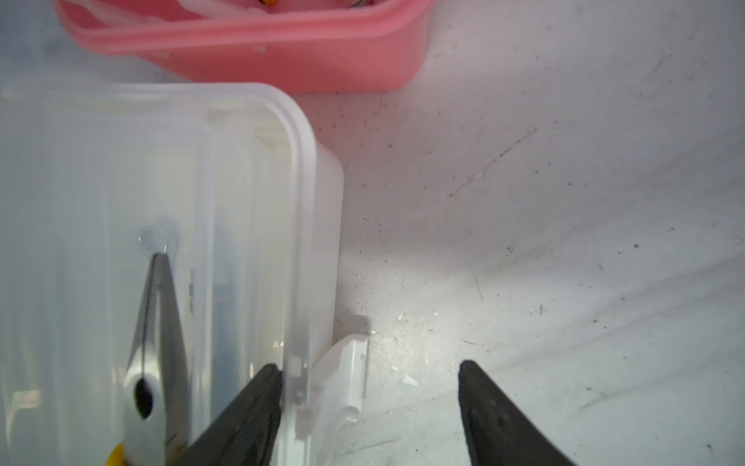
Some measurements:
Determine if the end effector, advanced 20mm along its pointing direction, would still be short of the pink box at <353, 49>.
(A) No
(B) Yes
B
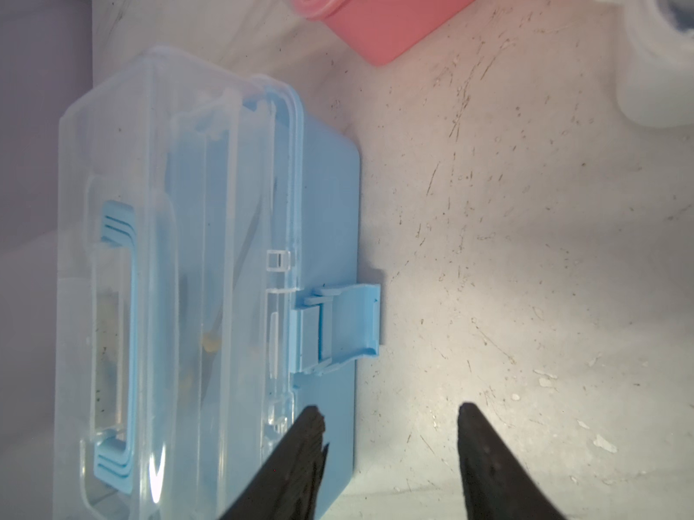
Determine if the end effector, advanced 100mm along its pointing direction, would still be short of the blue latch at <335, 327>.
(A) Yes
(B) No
B
